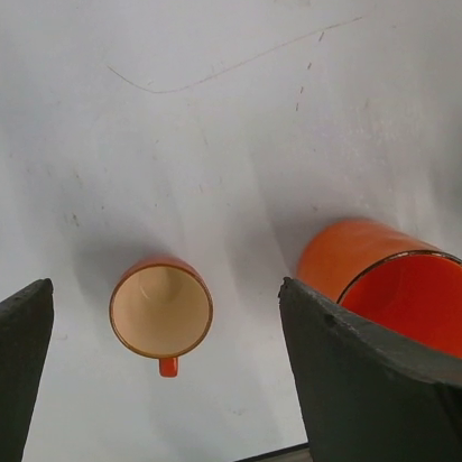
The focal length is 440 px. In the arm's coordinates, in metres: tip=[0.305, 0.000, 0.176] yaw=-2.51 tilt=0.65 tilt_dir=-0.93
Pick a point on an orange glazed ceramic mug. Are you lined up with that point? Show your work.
Orange glazed ceramic mug: at (388, 283)
Where the gripper would land, going straight down: (171, 207)
Gap right in the image ~ 0.160 m
Gap up in the image ~ -0.057 m
Image right, in the arm's axes = (cos(yaw), sin(yaw)) = (cos(-2.51), sin(-2.51)) = (-0.807, -0.590)
Image up, in the arm's axes = (-sin(yaw), cos(yaw)) = (0.590, -0.807)
Move = gap right * image right + gap up * image up = 0.160 * (-0.807, -0.590) + (-0.057) * (0.590, -0.807) = (-0.163, -0.048) m
Target = tip + move = (0.305, 0.000) + (-0.163, -0.048) = (0.142, -0.048) m
Length of the move = sqrt((-0.163)**2 + (-0.048)**2) = 0.170 m
Lined up (within 0.02 m)? 0.170 >= 0.02, so no
